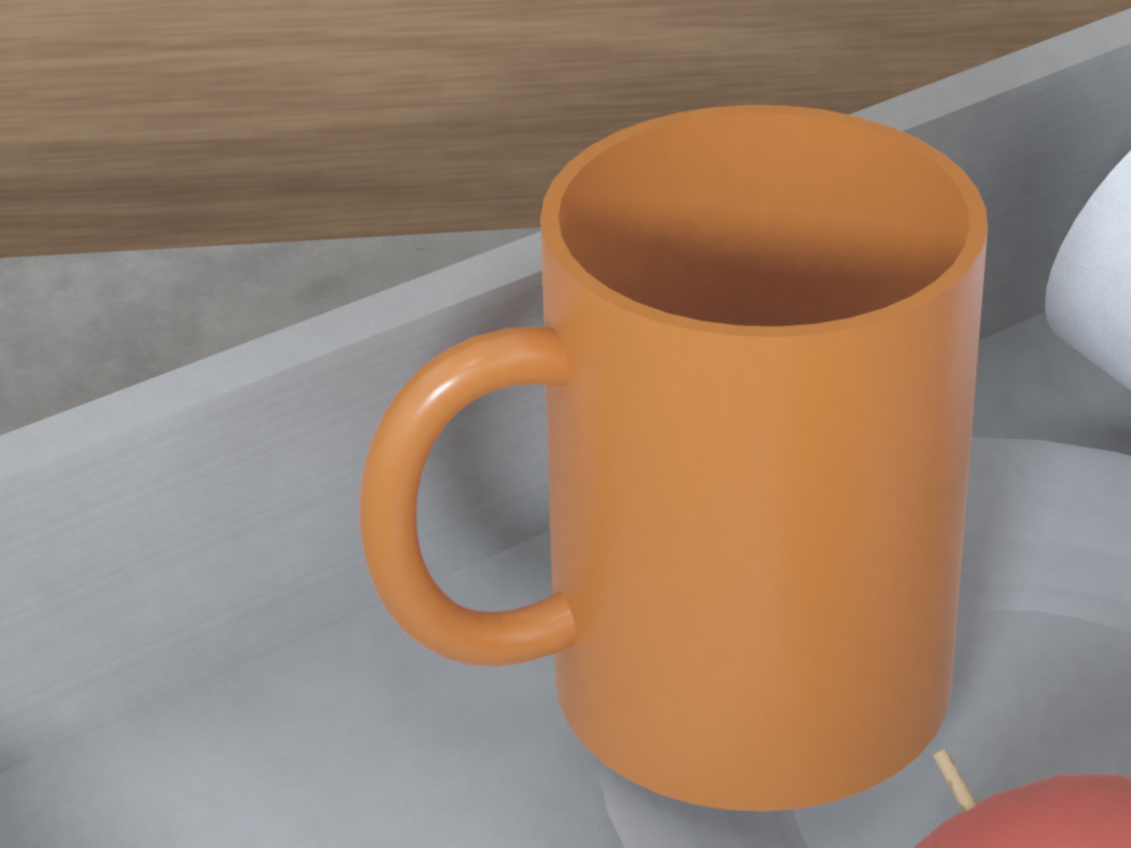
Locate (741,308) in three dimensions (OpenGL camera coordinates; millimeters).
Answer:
(33, 22, -523)

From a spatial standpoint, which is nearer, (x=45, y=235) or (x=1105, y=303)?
(x=1105, y=303)

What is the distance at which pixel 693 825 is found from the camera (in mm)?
511

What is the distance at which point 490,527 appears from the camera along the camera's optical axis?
22.75 inches

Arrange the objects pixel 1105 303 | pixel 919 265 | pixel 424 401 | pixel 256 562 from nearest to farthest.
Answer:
pixel 424 401 → pixel 919 265 → pixel 256 562 → pixel 1105 303

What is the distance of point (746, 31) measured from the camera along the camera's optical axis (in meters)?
0.898

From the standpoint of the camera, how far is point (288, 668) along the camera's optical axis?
0.555m

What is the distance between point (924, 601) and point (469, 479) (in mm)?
115

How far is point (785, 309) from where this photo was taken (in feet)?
1.714

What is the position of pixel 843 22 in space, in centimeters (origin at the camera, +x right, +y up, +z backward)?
(9.0, 13.1, -90.2)

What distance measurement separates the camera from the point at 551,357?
46.6 cm

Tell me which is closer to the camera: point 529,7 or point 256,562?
point 256,562

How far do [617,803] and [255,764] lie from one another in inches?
2.92

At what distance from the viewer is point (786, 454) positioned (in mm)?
453

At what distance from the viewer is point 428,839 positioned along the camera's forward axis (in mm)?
523

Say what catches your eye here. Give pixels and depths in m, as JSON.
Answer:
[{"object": "mug", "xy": [729, 453], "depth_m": 0.454}]

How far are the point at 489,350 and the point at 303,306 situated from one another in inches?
7.63

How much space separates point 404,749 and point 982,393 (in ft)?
0.568
